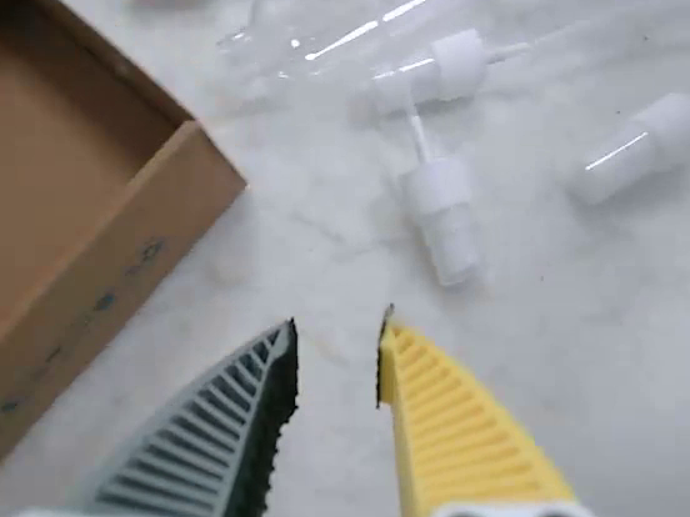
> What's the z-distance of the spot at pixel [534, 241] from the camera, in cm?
21.0
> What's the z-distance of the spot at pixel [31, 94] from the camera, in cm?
26.5
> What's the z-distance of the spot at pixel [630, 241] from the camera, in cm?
20.4
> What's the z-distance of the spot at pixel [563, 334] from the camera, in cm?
19.8
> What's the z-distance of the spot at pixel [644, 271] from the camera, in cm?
20.1
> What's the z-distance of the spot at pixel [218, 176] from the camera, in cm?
19.9
